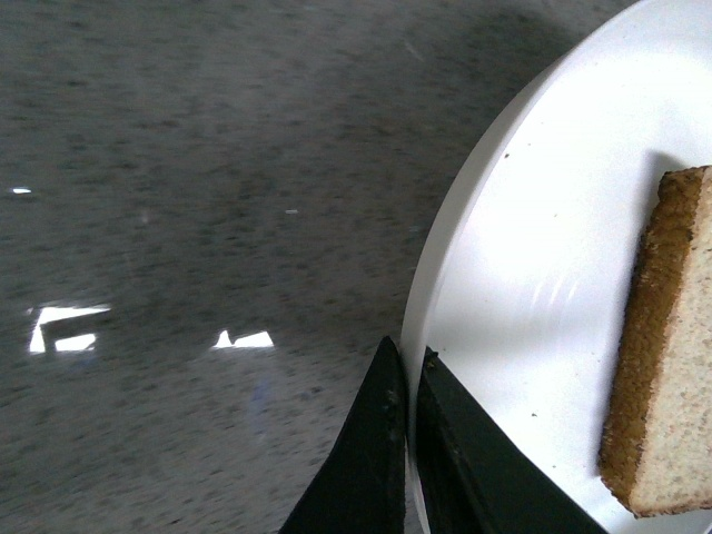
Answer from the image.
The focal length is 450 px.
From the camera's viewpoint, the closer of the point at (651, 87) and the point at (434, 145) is the point at (651, 87).
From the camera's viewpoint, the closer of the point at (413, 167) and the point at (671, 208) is the point at (671, 208).
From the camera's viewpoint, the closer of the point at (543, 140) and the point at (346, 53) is the point at (543, 140).
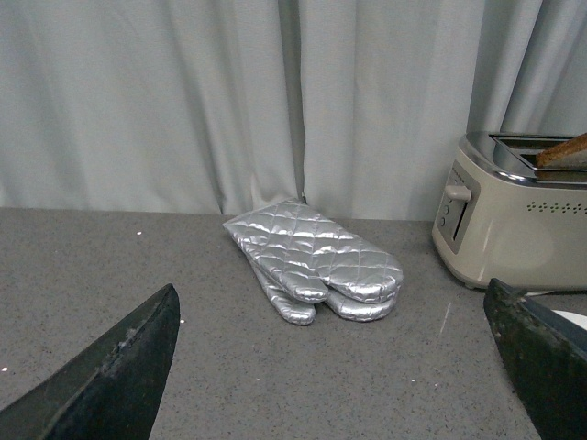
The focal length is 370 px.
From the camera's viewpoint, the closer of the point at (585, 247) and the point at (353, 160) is the point at (585, 247).
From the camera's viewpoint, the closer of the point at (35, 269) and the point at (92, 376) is the point at (92, 376).
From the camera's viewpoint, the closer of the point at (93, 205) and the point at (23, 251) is the point at (23, 251).
